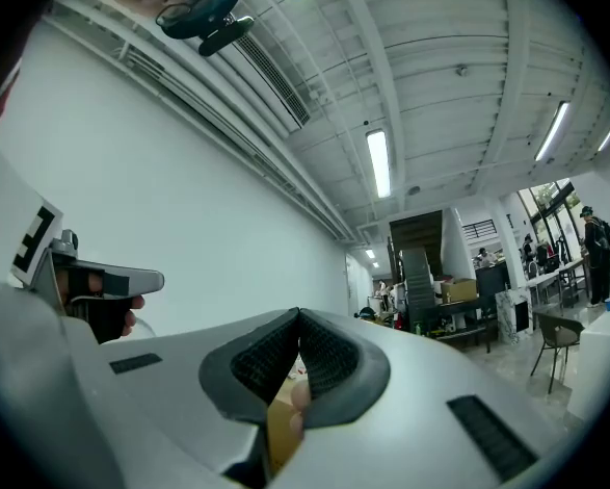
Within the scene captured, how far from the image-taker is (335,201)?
261.5 cm

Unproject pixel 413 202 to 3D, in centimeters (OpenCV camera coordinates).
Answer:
(198.9, -74.5, 247.7)

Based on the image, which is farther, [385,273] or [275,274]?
[385,273]

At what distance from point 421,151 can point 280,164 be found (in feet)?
5.915

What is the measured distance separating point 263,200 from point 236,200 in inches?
15.55

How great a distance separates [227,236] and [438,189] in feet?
10.465

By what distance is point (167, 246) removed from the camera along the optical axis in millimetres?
793

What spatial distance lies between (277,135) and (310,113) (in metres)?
0.363

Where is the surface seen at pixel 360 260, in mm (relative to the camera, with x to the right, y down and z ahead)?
(1440, 431, 3968)

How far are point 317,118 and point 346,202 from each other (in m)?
1.558

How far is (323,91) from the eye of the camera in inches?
40.40

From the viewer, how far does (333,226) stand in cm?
294.7

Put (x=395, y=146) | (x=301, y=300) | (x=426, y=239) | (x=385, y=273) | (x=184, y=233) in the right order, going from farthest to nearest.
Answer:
(x=385, y=273)
(x=426, y=239)
(x=301, y=300)
(x=395, y=146)
(x=184, y=233)

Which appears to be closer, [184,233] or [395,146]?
[184,233]

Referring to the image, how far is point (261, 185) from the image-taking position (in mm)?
1704

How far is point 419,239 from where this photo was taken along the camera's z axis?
9.659 feet

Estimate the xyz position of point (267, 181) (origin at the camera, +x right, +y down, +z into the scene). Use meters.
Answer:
(-0.469, -0.787, 1.828)

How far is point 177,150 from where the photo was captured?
86.7 cm

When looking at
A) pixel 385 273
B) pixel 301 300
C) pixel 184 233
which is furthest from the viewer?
pixel 385 273

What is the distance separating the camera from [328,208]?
242.1 cm

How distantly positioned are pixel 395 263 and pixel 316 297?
212.2 centimetres

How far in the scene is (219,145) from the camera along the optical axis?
4.035 ft

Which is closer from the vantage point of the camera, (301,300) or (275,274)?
(275,274)
